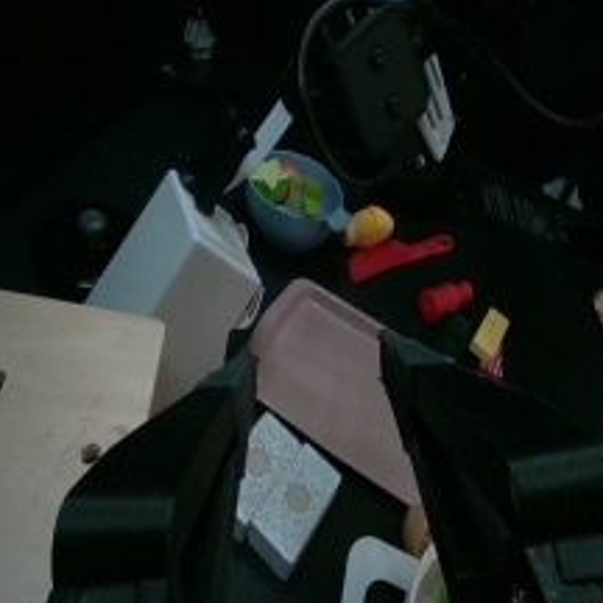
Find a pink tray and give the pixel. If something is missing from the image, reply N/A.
<341, 353>

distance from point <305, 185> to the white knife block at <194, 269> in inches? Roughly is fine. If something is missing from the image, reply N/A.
About 10 inches

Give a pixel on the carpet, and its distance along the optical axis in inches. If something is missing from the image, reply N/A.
N/A

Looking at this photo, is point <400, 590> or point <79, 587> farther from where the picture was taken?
Point <400, 590>

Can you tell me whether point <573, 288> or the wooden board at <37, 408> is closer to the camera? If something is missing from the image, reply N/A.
The wooden board at <37, 408>

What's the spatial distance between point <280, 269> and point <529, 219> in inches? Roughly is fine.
About 19 inches

